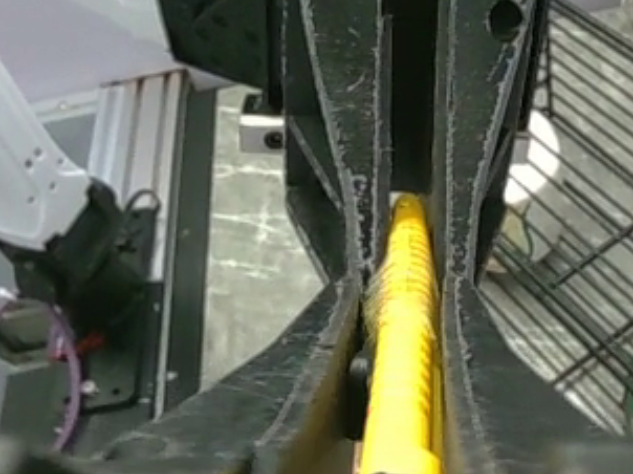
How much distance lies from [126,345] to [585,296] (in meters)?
0.38

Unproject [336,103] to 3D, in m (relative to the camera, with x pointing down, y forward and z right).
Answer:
(-0.028, 0.170, 0.004)

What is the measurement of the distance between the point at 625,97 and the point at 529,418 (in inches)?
28.87

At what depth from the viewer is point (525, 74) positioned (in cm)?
19.0

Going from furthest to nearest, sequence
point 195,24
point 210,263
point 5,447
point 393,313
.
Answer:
point 210,263, point 195,24, point 393,313, point 5,447

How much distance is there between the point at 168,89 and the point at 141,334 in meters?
0.31

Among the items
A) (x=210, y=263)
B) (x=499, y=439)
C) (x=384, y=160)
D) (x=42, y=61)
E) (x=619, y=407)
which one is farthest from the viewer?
(x=42, y=61)

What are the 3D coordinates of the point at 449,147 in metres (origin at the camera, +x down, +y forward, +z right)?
(-0.018, 0.166, 0.027)

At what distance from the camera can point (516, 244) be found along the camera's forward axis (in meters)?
0.61

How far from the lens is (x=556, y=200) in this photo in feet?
2.01

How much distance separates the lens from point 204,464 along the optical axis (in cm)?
7.0

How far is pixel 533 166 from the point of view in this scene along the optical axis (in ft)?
1.92

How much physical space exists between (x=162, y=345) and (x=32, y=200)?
187 mm

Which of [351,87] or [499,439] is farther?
[351,87]

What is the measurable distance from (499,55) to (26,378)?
2.102 feet

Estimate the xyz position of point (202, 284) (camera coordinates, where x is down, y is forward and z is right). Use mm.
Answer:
(40, 744, -97)

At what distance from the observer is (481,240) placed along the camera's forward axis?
195 millimetres

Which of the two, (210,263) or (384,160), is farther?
(210,263)

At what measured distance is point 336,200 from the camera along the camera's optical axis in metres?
0.18

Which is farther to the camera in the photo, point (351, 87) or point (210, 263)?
point (210, 263)

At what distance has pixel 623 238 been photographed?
641mm

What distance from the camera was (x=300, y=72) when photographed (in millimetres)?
190

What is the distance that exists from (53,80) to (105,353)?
363mm
